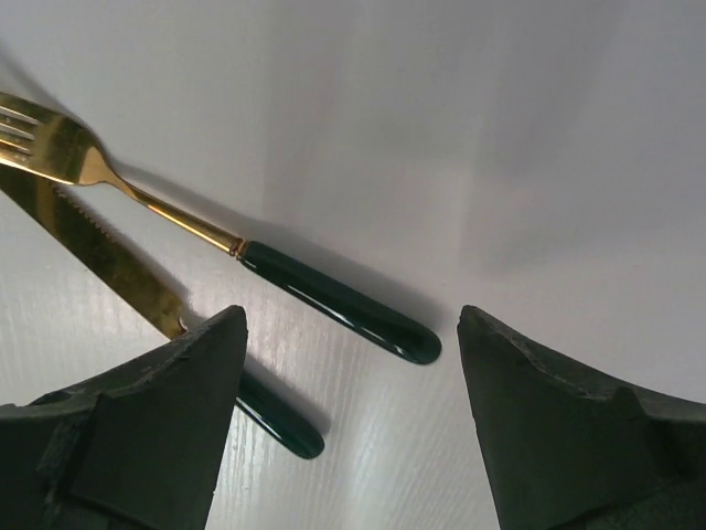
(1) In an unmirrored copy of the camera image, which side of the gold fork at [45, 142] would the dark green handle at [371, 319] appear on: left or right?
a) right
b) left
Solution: a
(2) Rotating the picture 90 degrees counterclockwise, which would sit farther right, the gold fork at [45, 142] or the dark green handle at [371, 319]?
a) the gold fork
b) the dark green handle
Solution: b
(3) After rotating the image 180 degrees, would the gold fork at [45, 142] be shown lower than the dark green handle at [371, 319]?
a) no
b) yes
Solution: b
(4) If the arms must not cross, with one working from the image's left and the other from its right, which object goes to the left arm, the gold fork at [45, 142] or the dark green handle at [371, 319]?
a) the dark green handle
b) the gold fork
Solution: b
